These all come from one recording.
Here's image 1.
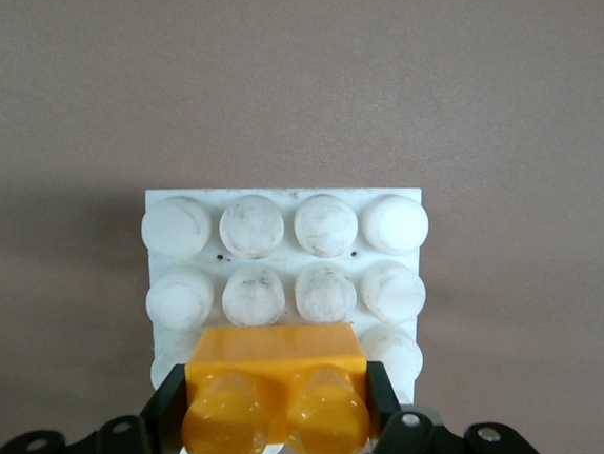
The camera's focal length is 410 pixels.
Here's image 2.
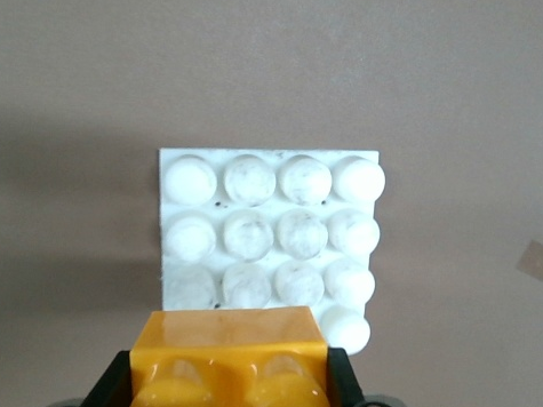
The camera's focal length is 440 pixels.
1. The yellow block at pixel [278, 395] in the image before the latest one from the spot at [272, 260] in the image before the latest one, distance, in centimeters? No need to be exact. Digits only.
7
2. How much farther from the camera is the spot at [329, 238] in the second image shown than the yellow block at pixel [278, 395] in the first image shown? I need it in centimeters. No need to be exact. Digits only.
13
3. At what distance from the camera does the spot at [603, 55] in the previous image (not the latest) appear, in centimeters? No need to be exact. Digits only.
20
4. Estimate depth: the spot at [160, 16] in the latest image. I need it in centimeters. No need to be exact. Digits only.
23
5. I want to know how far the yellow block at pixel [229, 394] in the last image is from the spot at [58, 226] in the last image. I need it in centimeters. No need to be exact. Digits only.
16
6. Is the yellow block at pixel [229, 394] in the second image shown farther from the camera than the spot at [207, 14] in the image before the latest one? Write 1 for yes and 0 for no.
0
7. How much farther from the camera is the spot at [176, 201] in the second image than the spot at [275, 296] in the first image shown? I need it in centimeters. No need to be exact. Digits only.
5
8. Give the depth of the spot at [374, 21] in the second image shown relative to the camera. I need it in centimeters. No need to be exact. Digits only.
25
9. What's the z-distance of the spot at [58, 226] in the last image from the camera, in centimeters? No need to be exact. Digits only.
24
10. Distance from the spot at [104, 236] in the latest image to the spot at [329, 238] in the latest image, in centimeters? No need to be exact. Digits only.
13
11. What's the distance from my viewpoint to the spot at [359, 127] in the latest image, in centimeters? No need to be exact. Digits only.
27
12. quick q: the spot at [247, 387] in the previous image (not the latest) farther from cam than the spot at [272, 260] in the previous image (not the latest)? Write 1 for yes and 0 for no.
0
